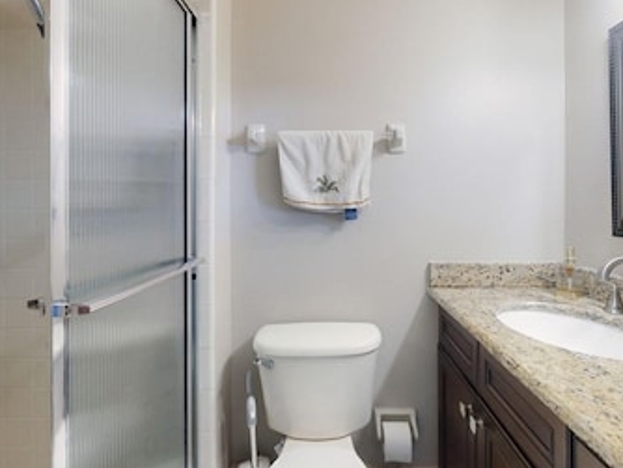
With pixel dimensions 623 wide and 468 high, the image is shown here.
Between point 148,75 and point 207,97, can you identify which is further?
point 207,97

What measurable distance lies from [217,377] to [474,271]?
3.55 feet

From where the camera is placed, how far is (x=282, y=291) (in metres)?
1.72

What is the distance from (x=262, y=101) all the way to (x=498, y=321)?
1197 millimetres

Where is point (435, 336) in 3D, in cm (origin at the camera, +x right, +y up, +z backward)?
(52, -41, -170)

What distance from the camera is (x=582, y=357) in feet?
2.98

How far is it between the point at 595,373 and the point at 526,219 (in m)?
0.95

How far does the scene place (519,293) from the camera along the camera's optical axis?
154cm

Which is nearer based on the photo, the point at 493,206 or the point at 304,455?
the point at 304,455

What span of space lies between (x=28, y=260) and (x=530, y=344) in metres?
1.69

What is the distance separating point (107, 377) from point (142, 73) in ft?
2.45

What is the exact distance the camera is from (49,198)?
750 millimetres

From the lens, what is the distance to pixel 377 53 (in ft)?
5.32

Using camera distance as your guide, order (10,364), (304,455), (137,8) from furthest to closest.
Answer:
(10,364)
(304,455)
(137,8)

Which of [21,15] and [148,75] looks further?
[21,15]

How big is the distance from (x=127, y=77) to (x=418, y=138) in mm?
1103

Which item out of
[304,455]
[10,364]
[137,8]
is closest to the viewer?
[137,8]

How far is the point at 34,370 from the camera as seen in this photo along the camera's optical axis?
1614 mm

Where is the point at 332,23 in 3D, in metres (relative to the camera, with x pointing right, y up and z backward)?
(0.10, 0.88, -1.63)

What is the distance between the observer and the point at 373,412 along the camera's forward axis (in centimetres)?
173

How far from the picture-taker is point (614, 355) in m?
1.15

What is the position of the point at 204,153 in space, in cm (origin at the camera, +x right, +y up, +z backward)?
(-38, 30, -148)

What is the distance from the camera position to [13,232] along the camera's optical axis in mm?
1572
